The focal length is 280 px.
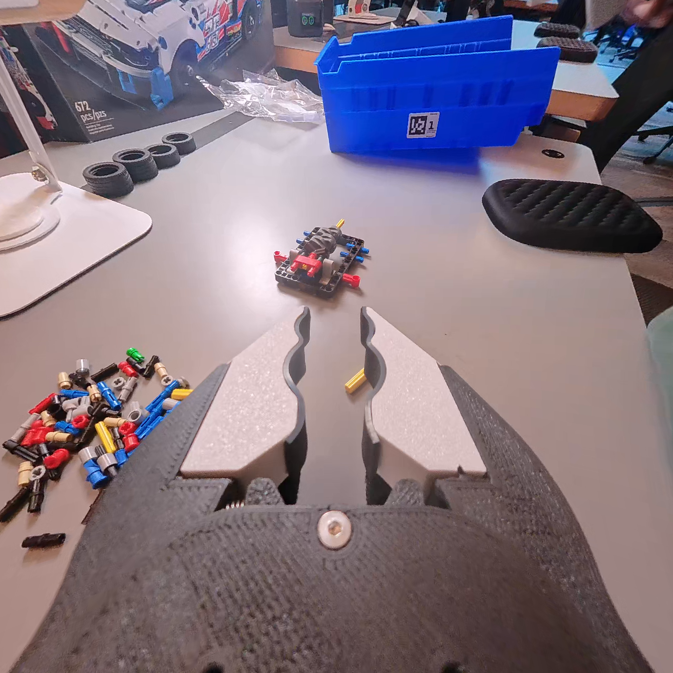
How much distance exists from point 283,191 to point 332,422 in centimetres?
30.3

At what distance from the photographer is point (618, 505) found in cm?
16.2

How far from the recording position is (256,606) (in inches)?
1.64

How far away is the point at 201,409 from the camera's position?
0.08 metres

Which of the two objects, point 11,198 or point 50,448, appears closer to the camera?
point 50,448

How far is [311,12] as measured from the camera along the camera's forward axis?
634 mm

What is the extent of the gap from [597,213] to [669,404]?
229 millimetres

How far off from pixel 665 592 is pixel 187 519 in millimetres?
228

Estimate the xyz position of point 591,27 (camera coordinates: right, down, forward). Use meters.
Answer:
(0.225, -0.272, 0.249)

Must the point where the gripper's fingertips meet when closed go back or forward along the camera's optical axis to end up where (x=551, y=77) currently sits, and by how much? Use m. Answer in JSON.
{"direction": "forward", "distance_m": 0.179}

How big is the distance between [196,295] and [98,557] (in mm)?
222

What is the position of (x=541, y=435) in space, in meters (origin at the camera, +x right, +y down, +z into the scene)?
(0.134, 0.064, 0.184)

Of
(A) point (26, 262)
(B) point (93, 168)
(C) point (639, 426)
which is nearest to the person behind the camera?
(C) point (639, 426)

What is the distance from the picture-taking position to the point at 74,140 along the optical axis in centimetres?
41.0

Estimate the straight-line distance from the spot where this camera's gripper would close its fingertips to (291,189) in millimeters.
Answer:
279

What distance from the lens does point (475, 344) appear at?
0.23m

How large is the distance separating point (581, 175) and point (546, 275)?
0.28 metres

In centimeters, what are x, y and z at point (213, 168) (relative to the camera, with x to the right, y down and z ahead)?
(-16.7, -22.9, 38.5)

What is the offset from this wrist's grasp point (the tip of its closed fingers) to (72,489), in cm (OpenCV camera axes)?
(-14.3, 9.8, 0.1)

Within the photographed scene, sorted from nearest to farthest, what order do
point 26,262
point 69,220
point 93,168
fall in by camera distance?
point 26,262 < point 69,220 < point 93,168

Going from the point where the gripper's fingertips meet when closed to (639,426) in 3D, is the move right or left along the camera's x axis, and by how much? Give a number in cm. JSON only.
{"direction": "right", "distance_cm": 20.5}

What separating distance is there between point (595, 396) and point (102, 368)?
1.151ft

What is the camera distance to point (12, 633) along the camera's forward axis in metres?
0.12

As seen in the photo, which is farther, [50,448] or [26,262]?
[26,262]

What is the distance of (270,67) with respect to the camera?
1.834ft

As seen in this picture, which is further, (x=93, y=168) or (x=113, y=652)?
(x=93, y=168)

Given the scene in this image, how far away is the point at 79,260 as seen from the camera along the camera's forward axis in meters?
0.26
